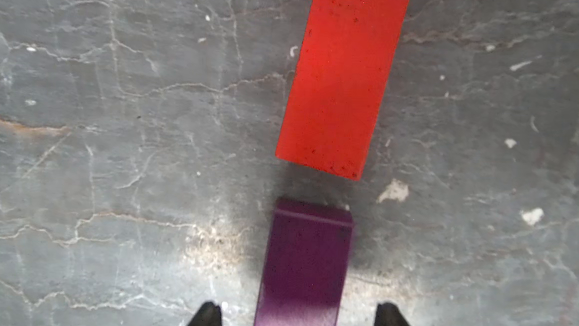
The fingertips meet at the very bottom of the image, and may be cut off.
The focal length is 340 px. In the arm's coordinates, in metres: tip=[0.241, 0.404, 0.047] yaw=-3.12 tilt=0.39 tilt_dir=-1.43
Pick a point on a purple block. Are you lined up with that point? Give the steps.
Purple block: at (307, 251)
Going straight down, the gripper lands at: (310, 280)
Error right in the picture ≈ -0.001 m
Error up in the picture ≈ 0.009 m
Picture right, in the arm's axes = (cos(yaw), sin(yaw)) = (cos(-3.12), sin(-3.12)) = (-1.000, -0.022)
Picture up, in the arm's axes = (-sin(yaw), cos(yaw)) = (0.022, -1.000)
Move = error right × picture right + error up × picture up = -0.001 × (-1.000, -0.022) + 0.009 × (0.022, -1.000) = (0.001, -0.009) m
New position = tip + move = (0.241, 0.404) + (0.001, -0.009) = (0.242, 0.395) m
Distance to move = √(0.001² + (-0.009)²) = 0.009 m
Lined up (within 0.02 m)? 0.009 < 0.02, so yes
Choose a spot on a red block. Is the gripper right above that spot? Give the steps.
Red block: at (357, 9)
Going straight down, the gripper lands at: (310, 280)
Error right in the picture ≈ 0.015 m
Error up in the picture ≈ 0.084 m
Picture right, in the arm's axes = (cos(yaw), sin(yaw)) = (cos(-3.12), sin(-3.12)) = (-1.000, -0.022)
Picture up, in the arm's axes = (-sin(yaw), cos(yaw)) = (0.022, -1.000)
Move = error right × picture right + error up × picture up = 0.015 × (-1.000, -0.022) + 0.084 × (0.022, -1.000) = (-0.013, -0.084) m
New position = tip + move = (0.241, 0.404) + (-0.013, -0.084) = (0.228, 0.320) m
Distance to move = √((-0.013)² + (-0.084)²) = 0.085 m
Lined up (within 0.02 m)? 0.085 ≥ 0.02, so no
